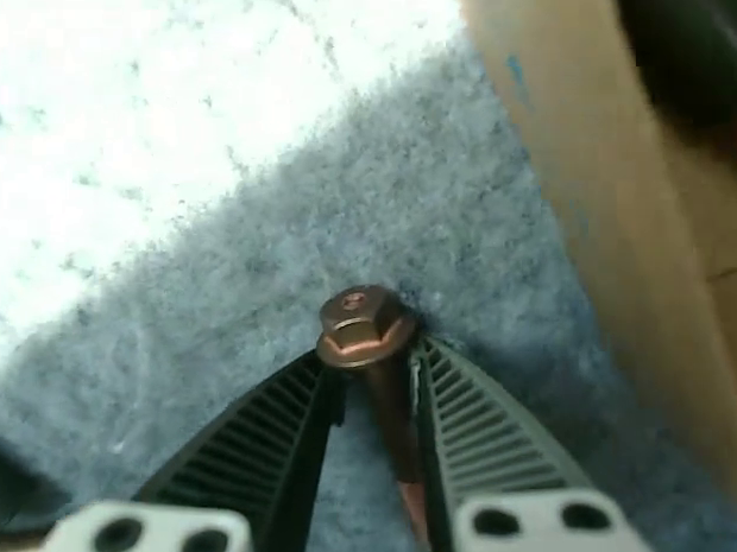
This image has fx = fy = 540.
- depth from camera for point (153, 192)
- It's about 100 millimetres away.
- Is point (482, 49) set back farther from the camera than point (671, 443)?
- No
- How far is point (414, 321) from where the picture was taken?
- It's about 105 millimetres away.
